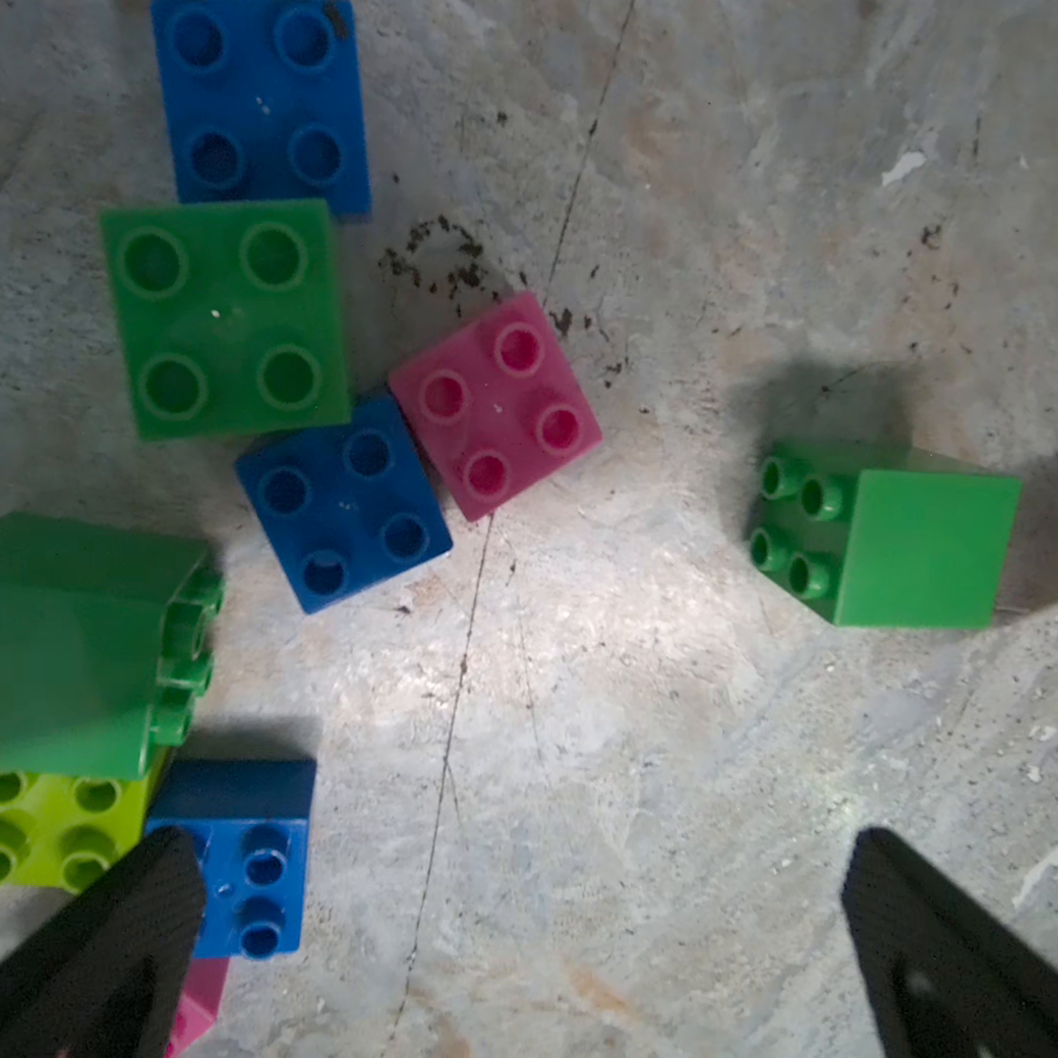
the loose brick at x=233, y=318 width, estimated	3 centimeters.
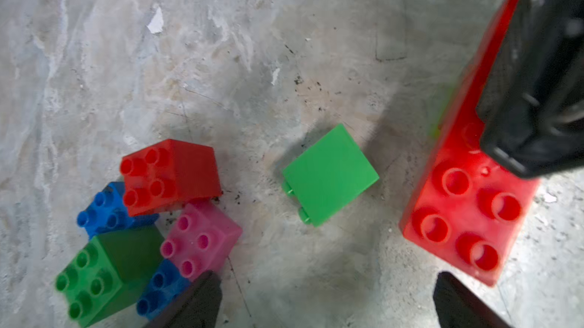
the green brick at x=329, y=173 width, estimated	4 centimeters.
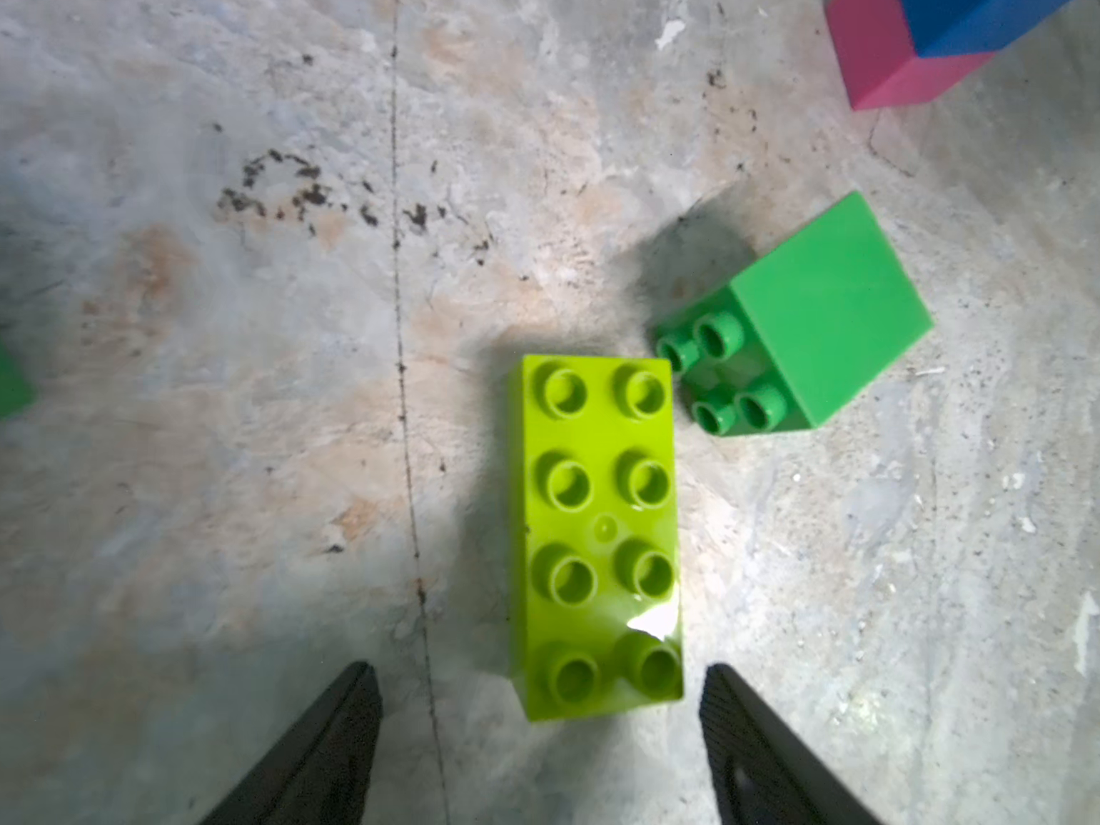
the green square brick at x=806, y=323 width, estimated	3 centimeters.
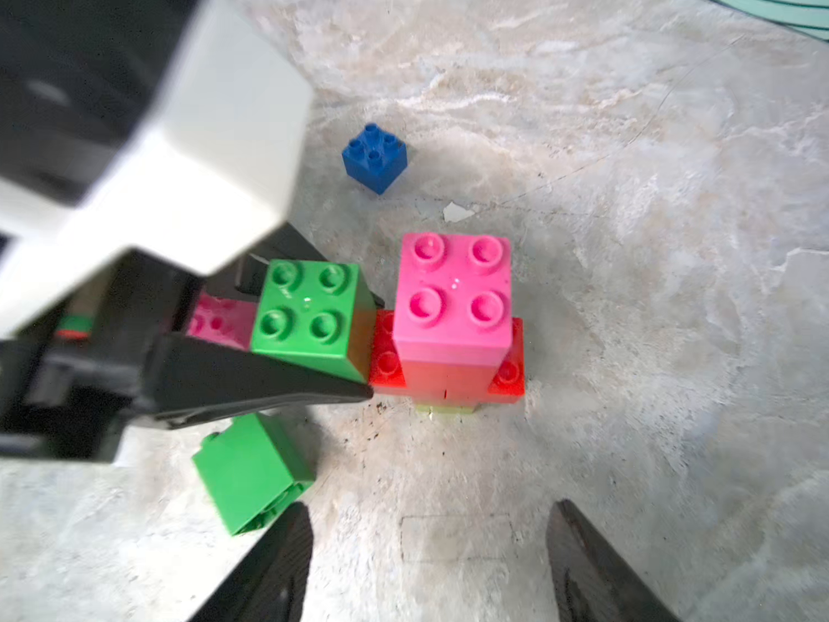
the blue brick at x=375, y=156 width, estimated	4 centimeters.
